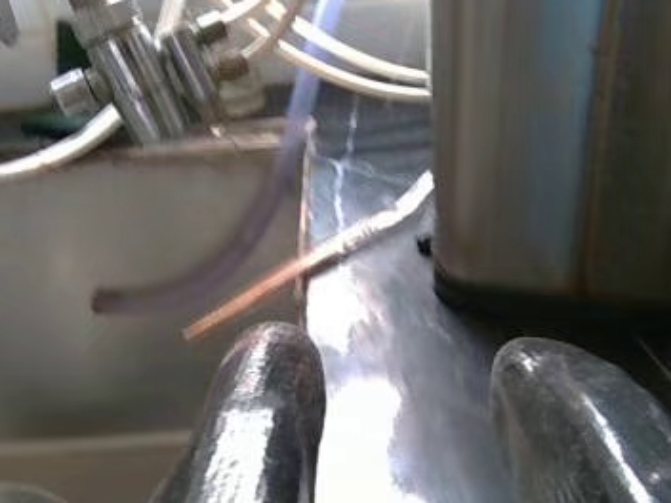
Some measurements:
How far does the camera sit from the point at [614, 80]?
approx. 0.214 m

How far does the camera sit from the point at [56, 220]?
approx. 0.460 m

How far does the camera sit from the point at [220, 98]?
approx. 0.301 m

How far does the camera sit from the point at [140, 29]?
approx. 0.277 m

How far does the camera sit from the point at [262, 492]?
approx. 0.062 m

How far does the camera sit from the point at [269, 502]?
approx. 0.062 m

